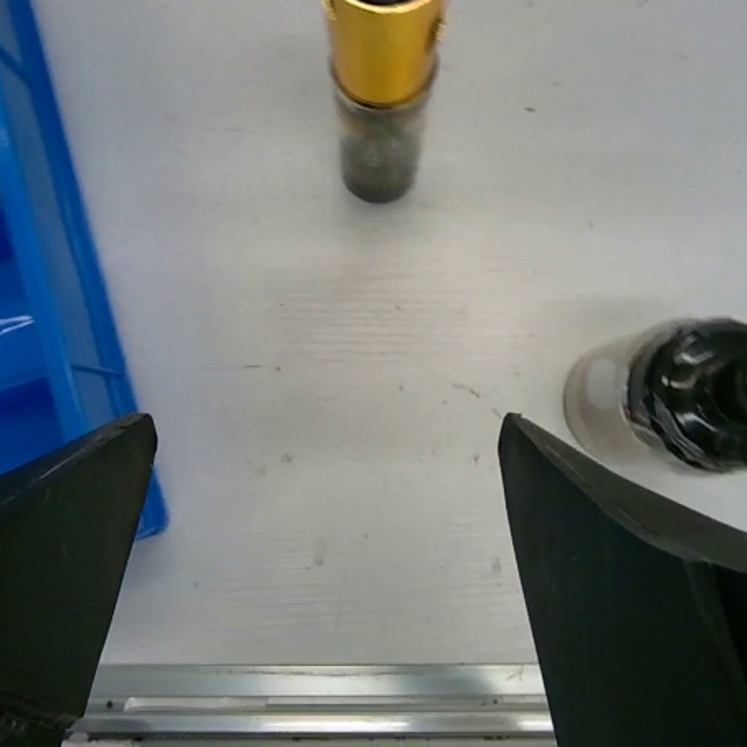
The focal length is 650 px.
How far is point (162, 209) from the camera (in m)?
0.36
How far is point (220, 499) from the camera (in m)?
0.34
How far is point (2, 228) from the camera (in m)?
0.32
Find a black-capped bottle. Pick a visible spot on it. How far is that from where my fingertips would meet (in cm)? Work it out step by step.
Where the fingertips would meet: at (324, 434), depth ≈ 14.9 cm
Black-capped bottle: at (699, 394), depth ≈ 22.8 cm
Forward = object depth − fingertip depth = 22.8 − 14.9 = 7.9 cm
Right of the fingertips ≈ 13.0 cm
Down from the fingertips ≈ -0.5 cm
Straight-line distance = √(forward² + right² + down²) = √(7.9² + 13.0² + (-0.5)²) = 15.2 cm
